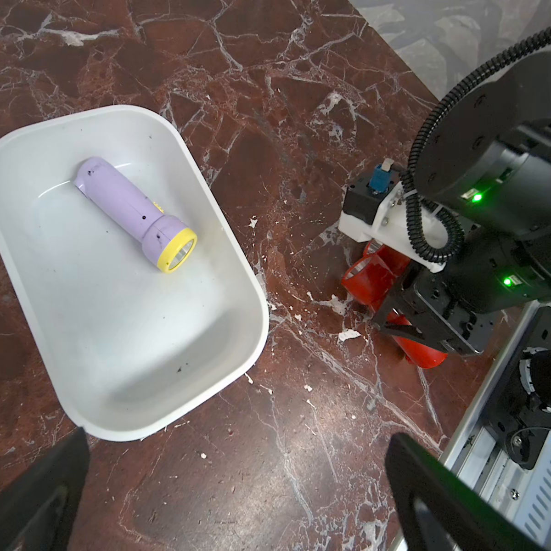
Operator: Is the white tub @ 144,337 small enough across to fit between gripper fingers set to 200 millimeters?
A. Yes B. No
Robot: A.
Operator: Given the white tub @ 144,337, is the lavender flashlight down or up from it in the picture?
A. down B. up
Robot: B.
Operator: Holding the camera still, in which sideways direction must the lavender flashlight be moved to be centred in the image?
A. left B. right
Robot: B.
Operator: which way would the white tub @ 144,337 have to go, left or right, to be in the middle of the frame horizontally?
A. right B. left
Robot: A.
